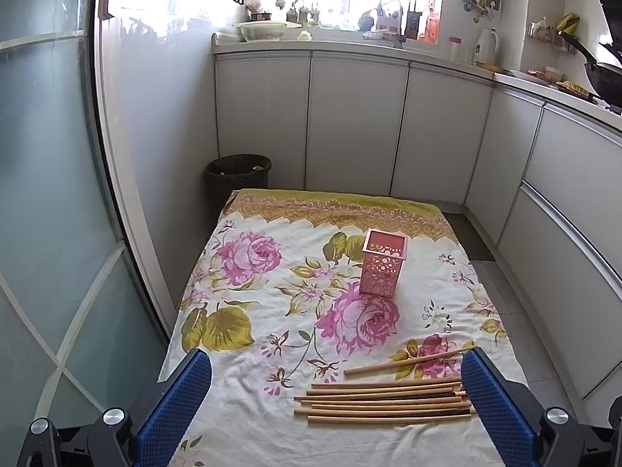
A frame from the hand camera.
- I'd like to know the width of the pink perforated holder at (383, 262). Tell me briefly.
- 7.1 centimeters, roughly.
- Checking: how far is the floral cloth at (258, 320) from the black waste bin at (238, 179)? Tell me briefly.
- ~68.9 centimeters
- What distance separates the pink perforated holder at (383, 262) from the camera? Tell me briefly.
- 54.4 centimeters or so.
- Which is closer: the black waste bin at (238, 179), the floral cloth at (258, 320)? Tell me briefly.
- Should be the floral cloth.
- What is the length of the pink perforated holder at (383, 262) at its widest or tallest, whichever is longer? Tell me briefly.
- Maybe 12.5 centimeters.
